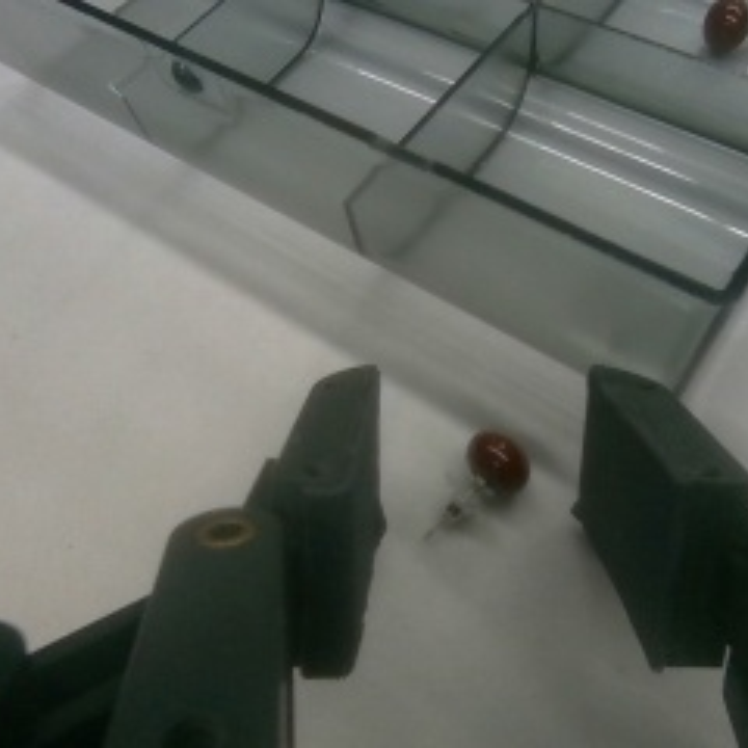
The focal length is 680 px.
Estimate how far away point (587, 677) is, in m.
0.103
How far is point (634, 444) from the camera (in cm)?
7.7
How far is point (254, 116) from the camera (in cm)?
10.8
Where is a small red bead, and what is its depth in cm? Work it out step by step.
Pixel: (493, 456)
Edge pixels: (474, 438), (522, 487)
Size in pixels = √((522 - 474)² + (487 - 438)²) = 69 px
Physical size ≈ 1.1 cm
Depth = focal length × physical size / size in pixels = 680 × 1.1 / 69 = 10.8 cm
